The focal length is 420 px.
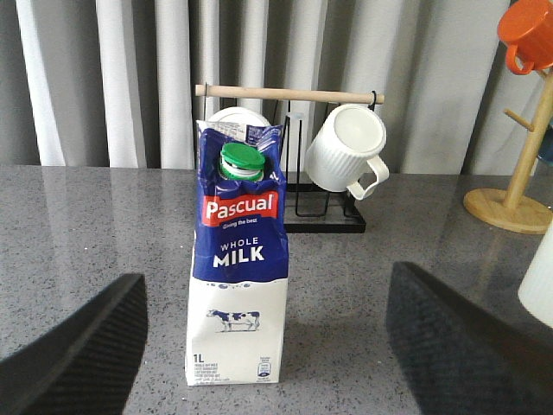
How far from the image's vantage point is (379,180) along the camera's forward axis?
49.9 centimetres

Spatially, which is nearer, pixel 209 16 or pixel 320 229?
pixel 320 229

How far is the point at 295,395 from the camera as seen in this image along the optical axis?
0.343 metres

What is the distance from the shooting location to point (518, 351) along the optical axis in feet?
0.235

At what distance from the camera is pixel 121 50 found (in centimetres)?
62.8

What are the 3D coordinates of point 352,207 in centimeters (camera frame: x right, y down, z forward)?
(11.0, 2.5, 62.1)

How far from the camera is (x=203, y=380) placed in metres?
0.341

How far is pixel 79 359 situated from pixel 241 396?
293 mm

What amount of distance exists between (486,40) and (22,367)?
2.523ft

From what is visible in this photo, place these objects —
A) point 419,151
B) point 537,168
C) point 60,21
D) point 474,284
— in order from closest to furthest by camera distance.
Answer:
point 474,284 → point 60,21 → point 419,151 → point 537,168

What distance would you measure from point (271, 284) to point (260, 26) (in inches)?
17.87

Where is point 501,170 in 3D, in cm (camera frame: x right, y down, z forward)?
(42.8, -3.7, 81.8)

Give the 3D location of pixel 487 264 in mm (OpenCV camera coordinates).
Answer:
(266, 93, 540)

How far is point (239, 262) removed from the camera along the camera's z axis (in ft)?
0.954

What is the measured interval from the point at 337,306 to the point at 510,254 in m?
0.274

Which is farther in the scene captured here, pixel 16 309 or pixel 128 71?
pixel 128 71

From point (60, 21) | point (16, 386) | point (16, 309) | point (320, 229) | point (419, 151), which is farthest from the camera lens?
point (419, 151)

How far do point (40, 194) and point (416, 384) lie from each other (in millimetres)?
625

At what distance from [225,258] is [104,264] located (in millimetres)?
247

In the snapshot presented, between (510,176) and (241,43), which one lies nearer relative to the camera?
(241,43)

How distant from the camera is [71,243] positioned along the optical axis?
50.6 cm

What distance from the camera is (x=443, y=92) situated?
734 millimetres

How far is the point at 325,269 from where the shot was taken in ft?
1.641
